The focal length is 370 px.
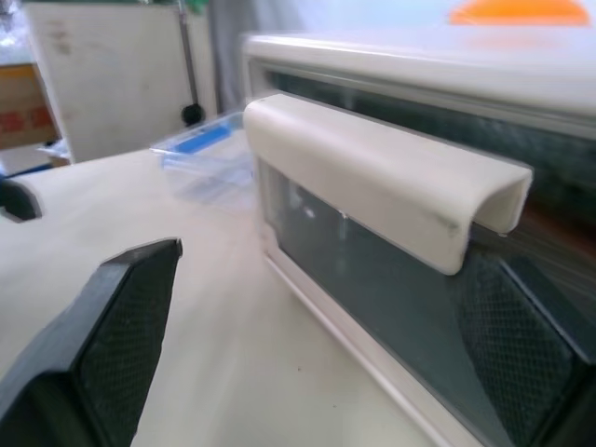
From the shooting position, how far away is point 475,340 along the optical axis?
0.264 ft

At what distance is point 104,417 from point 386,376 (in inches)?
6.34

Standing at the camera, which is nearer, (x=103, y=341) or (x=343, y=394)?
(x=103, y=341)

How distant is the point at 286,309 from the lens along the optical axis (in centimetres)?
27.5

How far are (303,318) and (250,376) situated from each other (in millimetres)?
57

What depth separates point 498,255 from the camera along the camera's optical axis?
0.077 meters

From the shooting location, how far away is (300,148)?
13.3 centimetres

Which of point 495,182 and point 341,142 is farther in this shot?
point 341,142

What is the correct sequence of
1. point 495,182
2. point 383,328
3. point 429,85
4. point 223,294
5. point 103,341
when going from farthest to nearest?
point 223,294 → point 383,328 → point 429,85 → point 495,182 → point 103,341

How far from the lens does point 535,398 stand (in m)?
0.063

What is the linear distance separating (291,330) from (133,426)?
19.5cm

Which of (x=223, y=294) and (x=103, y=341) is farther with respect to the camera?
(x=223, y=294)

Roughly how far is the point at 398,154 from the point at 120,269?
7.4 centimetres

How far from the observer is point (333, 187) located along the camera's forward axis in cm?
12.1

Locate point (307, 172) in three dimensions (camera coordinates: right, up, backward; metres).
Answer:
(0.005, 0.018, -0.134)

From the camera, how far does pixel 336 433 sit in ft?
0.646

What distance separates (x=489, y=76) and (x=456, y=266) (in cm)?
5.3

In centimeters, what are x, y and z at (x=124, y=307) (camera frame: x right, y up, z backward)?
(-3.1, -1.6, -6.7)

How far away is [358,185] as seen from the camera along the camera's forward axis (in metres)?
0.108

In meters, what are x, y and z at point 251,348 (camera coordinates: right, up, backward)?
(-0.028, -0.085, -0.248)

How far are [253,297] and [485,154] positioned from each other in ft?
0.729

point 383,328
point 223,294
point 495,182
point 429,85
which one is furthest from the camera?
point 223,294

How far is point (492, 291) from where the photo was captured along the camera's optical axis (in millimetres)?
75
